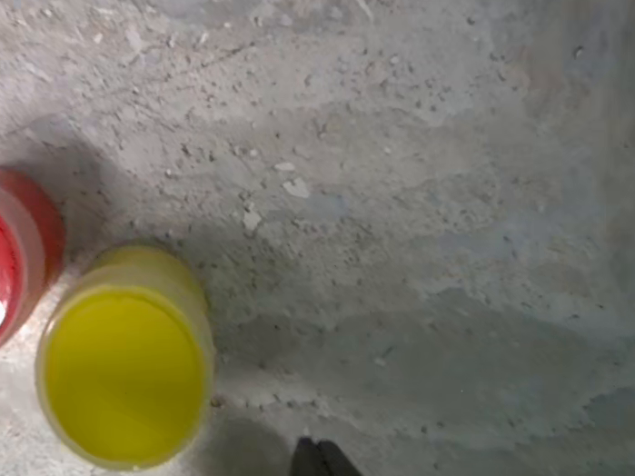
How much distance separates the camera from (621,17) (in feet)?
0.51

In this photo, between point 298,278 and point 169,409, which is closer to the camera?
point 169,409

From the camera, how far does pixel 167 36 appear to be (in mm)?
134

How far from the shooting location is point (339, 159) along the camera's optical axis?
14.7cm

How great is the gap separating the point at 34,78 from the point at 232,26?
0.05m

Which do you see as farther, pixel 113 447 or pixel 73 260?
pixel 73 260

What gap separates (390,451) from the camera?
0.528 ft

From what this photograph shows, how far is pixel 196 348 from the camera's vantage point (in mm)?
115

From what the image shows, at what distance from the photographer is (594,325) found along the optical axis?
16.6 cm

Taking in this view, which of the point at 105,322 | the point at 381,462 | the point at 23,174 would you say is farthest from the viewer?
the point at 381,462

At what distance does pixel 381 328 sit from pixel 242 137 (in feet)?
0.17

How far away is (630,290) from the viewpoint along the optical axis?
6.55 inches

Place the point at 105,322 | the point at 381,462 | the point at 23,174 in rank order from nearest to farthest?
the point at 105,322 < the point at 23,174 < the point at 381,462

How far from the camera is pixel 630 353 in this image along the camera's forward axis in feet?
0.55

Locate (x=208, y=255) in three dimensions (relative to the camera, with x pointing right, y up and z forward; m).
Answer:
(-0.025, -0.004, 0.144)

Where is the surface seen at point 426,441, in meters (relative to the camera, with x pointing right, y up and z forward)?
(0.021, -0.041, 0.162)

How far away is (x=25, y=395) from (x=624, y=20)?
155mm

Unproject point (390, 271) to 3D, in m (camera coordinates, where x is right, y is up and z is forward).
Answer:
(0.014, -0.006, 0.154)

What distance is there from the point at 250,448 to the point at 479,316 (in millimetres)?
58

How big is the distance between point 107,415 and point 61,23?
8.0 cm

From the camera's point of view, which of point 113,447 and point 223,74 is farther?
point 223,74

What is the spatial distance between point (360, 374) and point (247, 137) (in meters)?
0.06

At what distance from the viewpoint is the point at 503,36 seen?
151 millimetres
